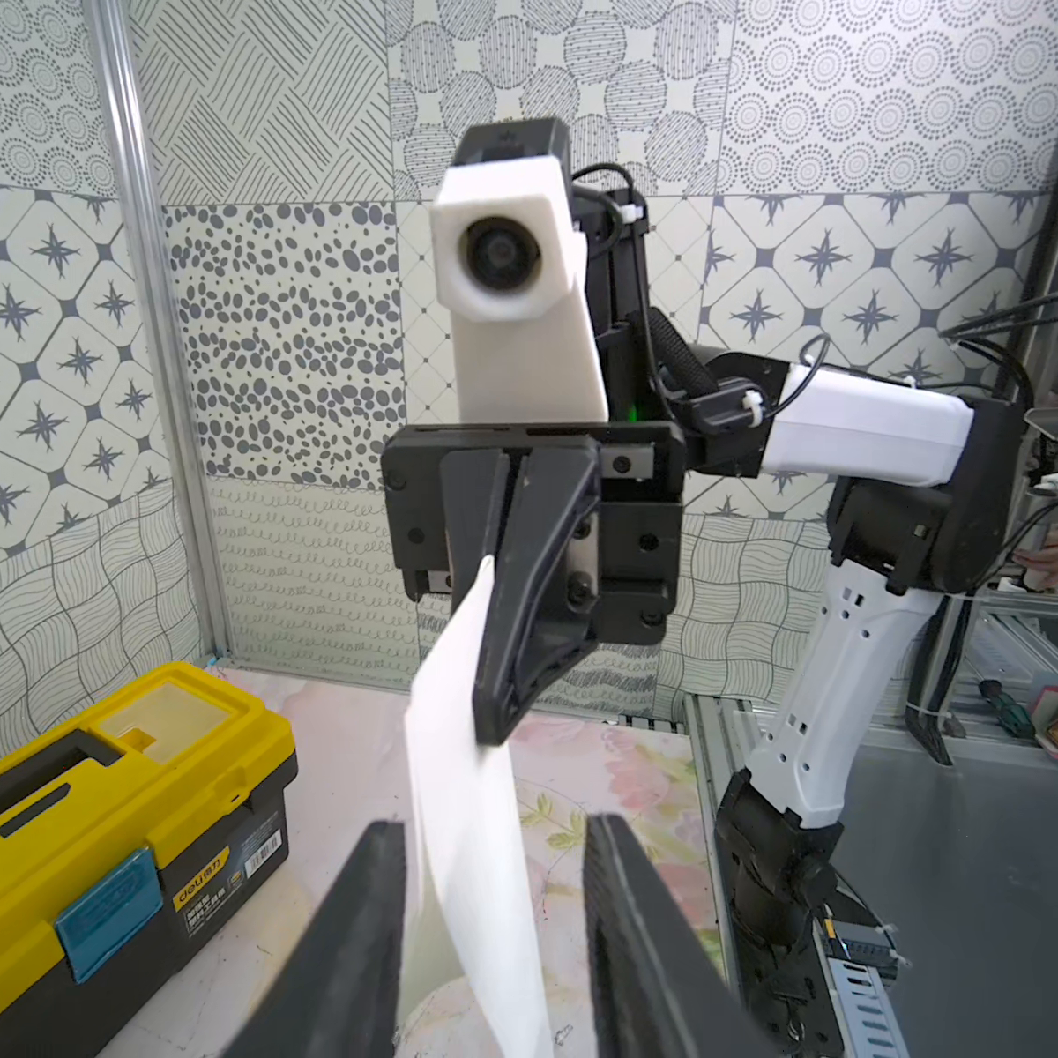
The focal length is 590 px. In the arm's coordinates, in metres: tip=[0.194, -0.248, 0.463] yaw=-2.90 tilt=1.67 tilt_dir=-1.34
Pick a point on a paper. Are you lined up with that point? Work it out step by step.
Paper: pixel (465, 825)
Going straight down, the gripper lands at: (507, 1013)
Error right in the picture: about -0.007 m
Error up in the picture: about 0.018 m
Picture right, in the arm's axes = (cos(yaw), sin(yaw)) = (cos(-2.90), sin(-2.90)) = (-0.971, -0.239)
Picture up, in the arm's axes = (-sin(yaw), cos(yaw)) = (0.239, -0.971)
Move = error right * picture right + error up * picture up = -0.007 * (-0.971, -0.239) + 0.018 * (0.239, -0.971) = (0.011, -0.016) m
New position = tip + move = (0.194, -0.248) + (0.011, -0.016) = (0.205, -0.264) m
Length of the move = sqrt(0.011^2 + (-0.016)^2) = 0.019 m
Lined up (within 0.02 m)? 0.019 < 0.02, so yes
